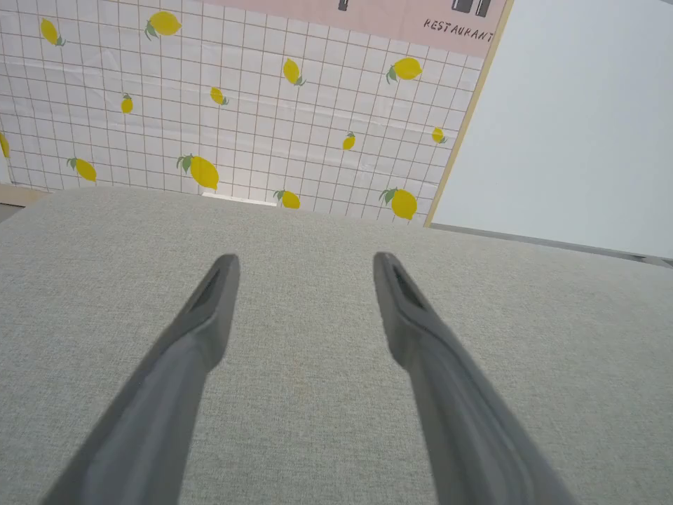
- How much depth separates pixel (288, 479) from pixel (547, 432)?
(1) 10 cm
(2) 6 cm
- (2) 6 cm
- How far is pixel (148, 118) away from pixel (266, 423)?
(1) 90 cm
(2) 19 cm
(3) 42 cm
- (1) 90 cm
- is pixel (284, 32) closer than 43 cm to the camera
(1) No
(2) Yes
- (1) No
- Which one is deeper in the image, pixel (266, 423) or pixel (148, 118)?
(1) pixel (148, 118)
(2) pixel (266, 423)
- (1) pixel (148, 118)
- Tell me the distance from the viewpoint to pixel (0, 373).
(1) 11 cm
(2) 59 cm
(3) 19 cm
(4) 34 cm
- (3) 19 cm
